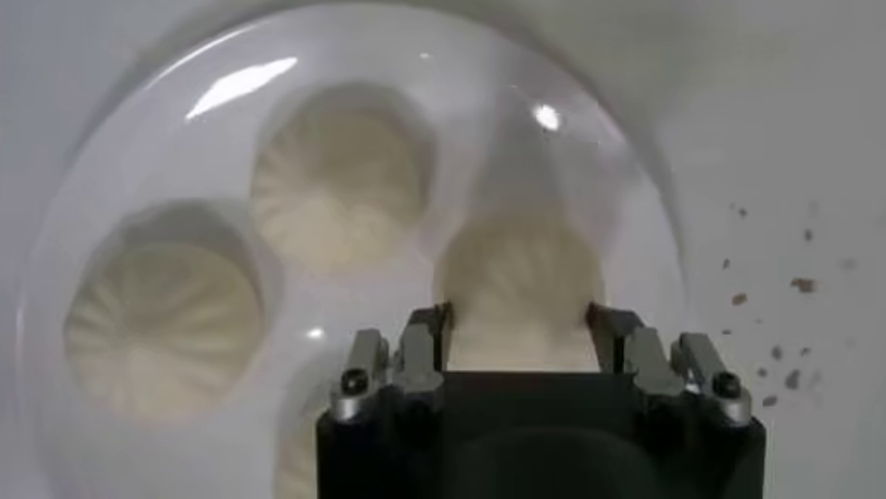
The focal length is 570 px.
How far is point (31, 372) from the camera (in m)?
0.247
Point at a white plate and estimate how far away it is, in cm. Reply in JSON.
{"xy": [525, 146], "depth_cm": 29.2}
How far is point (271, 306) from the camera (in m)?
0.281
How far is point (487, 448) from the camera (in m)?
0.134
